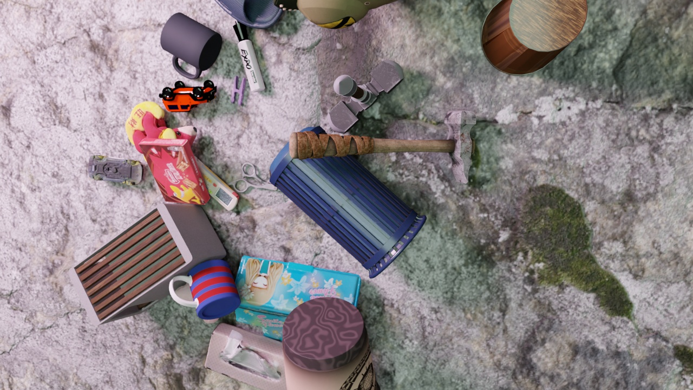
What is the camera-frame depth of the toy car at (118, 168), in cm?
94.2
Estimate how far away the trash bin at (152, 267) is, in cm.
90.3
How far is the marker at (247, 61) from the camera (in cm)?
87.9
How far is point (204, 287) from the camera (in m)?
0.82
